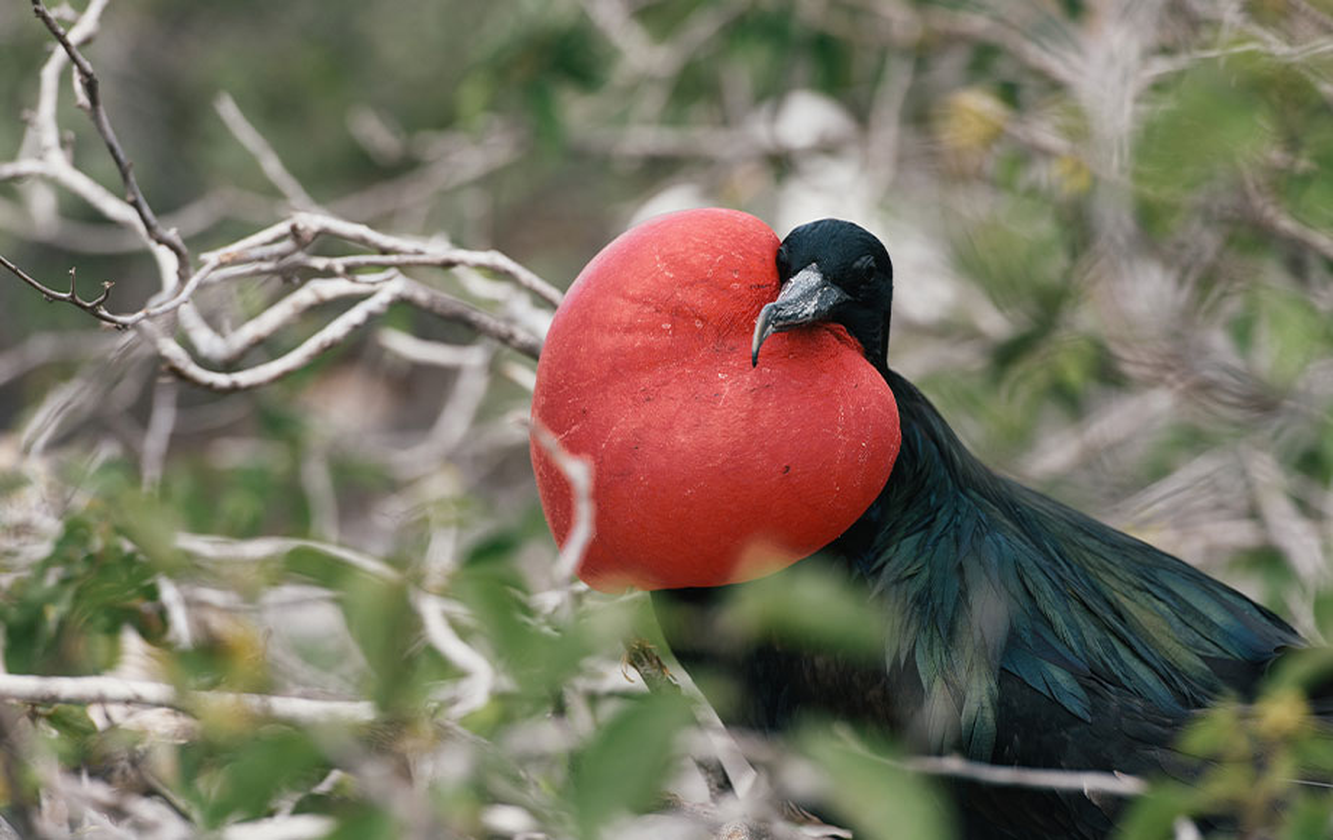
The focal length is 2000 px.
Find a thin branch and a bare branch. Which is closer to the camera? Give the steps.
Thin branch: pixel (1023, 775), depth ≈ 89.3 cm
Bare branch: pixel (280, 548), depth ≈ 114.5 cm
Depths: 89.3 < 114.5
Answer: thin branch
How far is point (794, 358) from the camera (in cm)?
95.0
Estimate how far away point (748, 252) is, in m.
0.977
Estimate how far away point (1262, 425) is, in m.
1.371
